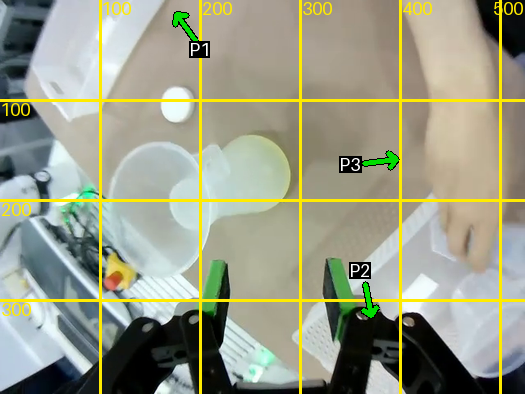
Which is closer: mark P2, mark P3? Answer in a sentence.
It looks like mark P2 is nearer.
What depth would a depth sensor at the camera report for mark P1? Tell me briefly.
Estimated at 38.2 centimeters.
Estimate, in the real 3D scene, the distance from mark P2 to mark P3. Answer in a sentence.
My estimate is 29.2 centimeters.
